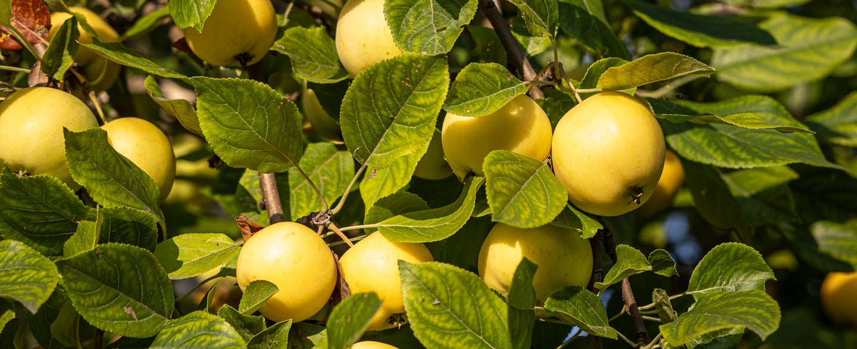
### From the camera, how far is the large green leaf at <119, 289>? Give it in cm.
52.8cm.

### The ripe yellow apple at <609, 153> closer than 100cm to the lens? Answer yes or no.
yes

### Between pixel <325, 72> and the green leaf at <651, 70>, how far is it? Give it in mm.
About 243mm apart.

